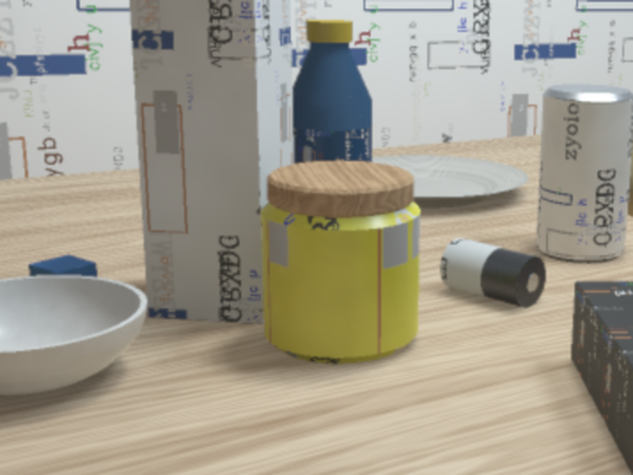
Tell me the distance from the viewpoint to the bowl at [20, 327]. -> approx. 57.7 centimeters
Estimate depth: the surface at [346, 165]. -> approx. 57.5 centimeters
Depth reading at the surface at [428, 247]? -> approx. 75.7 centimeters
